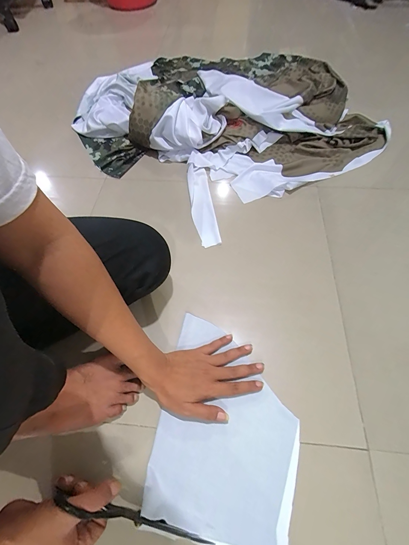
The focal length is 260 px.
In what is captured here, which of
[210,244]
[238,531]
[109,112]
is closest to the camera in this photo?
[238,531]

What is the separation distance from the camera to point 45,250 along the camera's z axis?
0.298 metres

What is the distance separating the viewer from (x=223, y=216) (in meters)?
0.667

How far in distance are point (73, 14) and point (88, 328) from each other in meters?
2.040

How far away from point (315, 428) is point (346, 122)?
0.807 meters

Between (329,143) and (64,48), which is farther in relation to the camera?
(64,48)

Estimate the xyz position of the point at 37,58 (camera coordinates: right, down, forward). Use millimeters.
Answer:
(-951, -1217, 1464)

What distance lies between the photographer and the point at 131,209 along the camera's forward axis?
0.714 meters

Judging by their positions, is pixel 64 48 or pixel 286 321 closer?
pixel 286 321

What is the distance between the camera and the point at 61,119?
158.3cm

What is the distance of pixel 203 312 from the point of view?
528 millimetres

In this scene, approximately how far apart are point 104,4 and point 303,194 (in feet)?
5.573

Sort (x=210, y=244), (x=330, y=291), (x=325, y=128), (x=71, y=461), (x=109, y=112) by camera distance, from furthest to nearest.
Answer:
(x=109, y=112), (x=325, y=128), (x=210, y=244), (x=330, y=291), (x=71, y=461)

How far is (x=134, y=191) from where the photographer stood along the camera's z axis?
73.4 cm

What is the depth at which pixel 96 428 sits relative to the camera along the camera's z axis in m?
0.426

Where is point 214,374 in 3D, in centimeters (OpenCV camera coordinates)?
(1.7, 17.4, 44.1)

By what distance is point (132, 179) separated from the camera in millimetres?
752

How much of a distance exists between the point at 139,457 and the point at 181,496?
0.083 m

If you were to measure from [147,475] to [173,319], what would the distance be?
0.252 m

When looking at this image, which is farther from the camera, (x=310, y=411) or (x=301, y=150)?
(x=301, y=150)

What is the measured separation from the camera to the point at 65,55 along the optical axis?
151.2 cm

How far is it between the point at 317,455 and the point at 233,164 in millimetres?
704

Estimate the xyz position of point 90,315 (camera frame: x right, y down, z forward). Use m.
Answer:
(-0.151, 0.056, 0.341)
